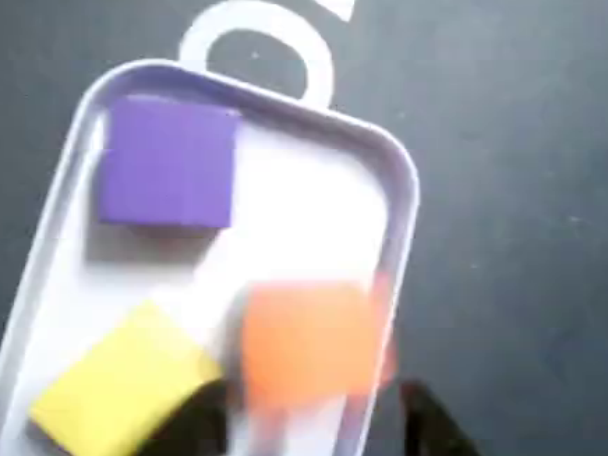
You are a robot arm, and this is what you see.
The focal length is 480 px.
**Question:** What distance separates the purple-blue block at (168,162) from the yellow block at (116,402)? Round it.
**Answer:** roughly 5 centimeters

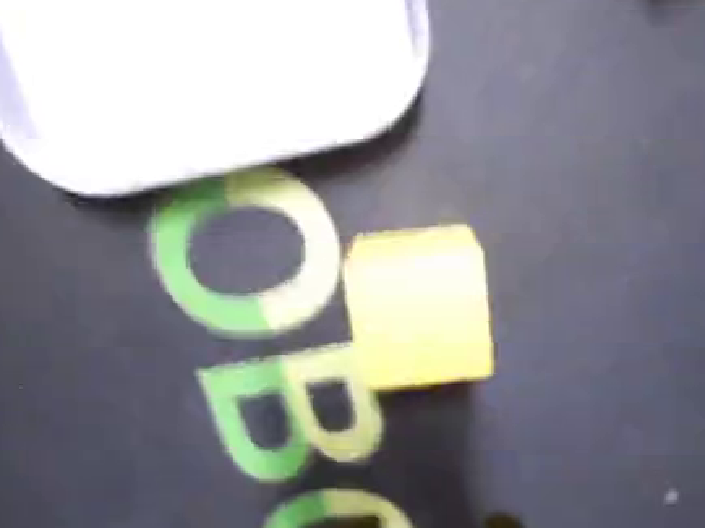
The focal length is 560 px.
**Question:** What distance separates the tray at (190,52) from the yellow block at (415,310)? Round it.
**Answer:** roughly 6 centimeters

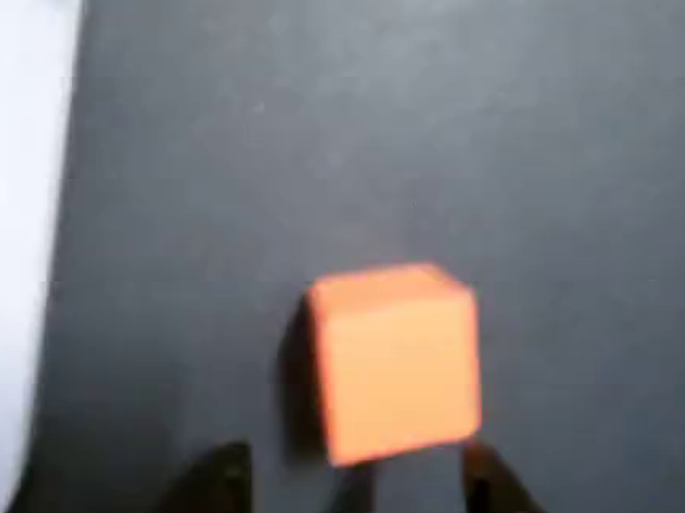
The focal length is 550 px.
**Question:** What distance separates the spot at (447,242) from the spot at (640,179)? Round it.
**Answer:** roughly 4 centimeters

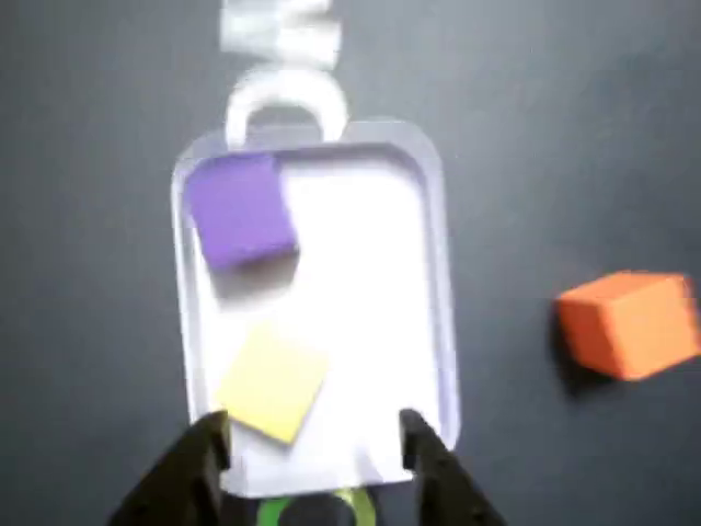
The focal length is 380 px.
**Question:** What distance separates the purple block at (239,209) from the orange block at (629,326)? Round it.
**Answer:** roughly 11 centimeters

